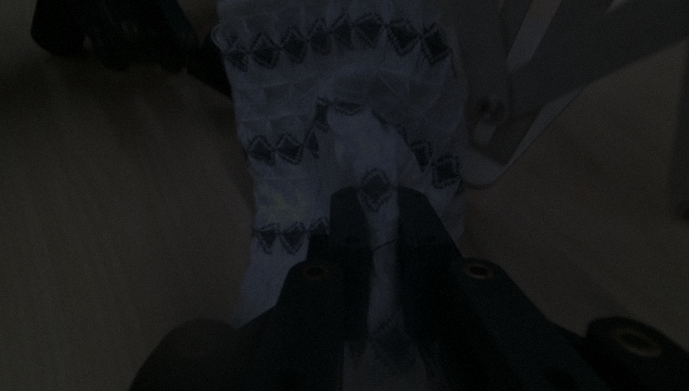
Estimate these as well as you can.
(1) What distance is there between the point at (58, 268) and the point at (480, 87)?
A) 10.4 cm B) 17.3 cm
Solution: B)
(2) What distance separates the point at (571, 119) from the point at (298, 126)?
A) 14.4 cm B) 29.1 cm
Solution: A)
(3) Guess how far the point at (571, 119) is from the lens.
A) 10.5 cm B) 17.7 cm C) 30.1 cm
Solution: B)
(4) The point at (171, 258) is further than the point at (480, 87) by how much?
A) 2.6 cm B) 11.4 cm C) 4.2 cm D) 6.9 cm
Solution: A)
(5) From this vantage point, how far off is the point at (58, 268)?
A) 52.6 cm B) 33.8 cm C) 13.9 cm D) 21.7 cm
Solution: C)
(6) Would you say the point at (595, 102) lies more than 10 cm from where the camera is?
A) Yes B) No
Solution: A)
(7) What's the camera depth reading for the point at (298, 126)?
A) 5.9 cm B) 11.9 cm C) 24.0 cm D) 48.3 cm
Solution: B)
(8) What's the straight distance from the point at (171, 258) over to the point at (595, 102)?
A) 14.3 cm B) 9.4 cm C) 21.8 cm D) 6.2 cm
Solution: C)
